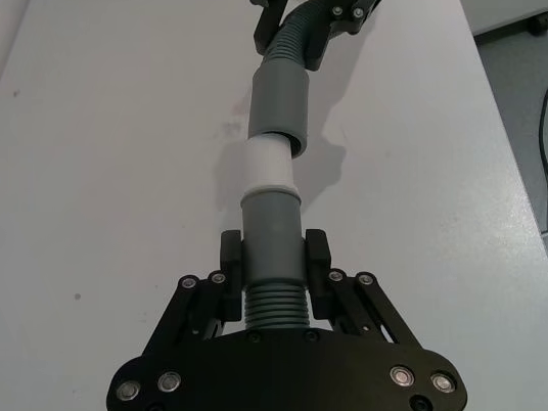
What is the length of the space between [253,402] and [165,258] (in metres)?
0.229

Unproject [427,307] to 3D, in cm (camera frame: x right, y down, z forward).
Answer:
(10.1, 6.7, 26.9)

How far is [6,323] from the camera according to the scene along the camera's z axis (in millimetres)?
314

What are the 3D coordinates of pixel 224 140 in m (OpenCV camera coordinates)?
(-0.047, -0.061, 0.378)

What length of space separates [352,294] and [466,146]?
0.203 metres

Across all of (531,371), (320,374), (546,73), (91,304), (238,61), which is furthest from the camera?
(546,73)

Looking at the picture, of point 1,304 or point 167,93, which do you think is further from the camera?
point 167,93

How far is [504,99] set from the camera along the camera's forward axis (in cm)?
117.2

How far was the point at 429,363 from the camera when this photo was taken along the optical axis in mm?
120

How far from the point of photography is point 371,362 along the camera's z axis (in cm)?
12.0

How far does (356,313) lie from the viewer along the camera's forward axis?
0.484 ft

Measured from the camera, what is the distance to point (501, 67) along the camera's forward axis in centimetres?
122.6

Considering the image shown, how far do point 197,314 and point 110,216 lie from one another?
0.796 ft

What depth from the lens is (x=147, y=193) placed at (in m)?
0.361

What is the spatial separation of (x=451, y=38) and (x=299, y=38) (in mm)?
217

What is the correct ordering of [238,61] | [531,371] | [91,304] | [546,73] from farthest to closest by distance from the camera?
[546,73] → [238,61] → [91,304] → [531,371]

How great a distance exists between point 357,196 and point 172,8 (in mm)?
375

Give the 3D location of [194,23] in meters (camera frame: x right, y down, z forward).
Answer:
(-0.098, -0.225, 0.486)

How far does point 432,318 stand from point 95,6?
0.577 m

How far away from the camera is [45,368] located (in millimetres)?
291

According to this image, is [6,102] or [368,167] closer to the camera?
[368,167]

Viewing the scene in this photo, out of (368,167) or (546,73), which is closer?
(368,167)

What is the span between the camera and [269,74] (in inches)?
7.71
